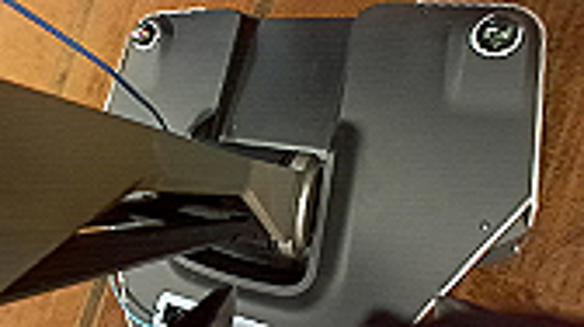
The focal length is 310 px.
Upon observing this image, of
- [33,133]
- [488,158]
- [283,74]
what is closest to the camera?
[33,133]

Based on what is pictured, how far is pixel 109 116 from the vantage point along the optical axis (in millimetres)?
140

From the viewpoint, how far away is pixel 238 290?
1.326 feet

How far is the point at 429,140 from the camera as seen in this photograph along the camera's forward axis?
0.383 meters

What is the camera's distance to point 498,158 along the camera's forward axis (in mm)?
359

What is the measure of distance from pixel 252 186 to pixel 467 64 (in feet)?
1.019

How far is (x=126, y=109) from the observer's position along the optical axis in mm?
529

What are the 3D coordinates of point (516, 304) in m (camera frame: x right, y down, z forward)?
(0.402, 0.252, 0.560)

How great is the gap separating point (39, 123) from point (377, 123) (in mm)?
351

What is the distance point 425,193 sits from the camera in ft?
1.222

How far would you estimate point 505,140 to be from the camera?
1.182 ft

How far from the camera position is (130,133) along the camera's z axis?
15.0 centimetres

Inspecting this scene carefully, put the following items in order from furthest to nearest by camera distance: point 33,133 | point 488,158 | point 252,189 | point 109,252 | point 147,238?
point 488,158, point 252,189, point 147,238, point 109,252, point 33,133

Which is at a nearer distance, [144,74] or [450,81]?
[450,81]

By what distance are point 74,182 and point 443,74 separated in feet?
1.319

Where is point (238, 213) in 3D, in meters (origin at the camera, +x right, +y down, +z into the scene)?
(-0.049, 0.046, 0.288)

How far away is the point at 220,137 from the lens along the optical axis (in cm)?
48.9

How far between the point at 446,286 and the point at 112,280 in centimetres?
45.9

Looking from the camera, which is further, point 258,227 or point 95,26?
point 95,26

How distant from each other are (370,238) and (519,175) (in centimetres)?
17.9

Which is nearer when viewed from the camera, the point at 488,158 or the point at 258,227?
the point at 258,227

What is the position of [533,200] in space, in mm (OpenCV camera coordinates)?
(262, 40, 339)
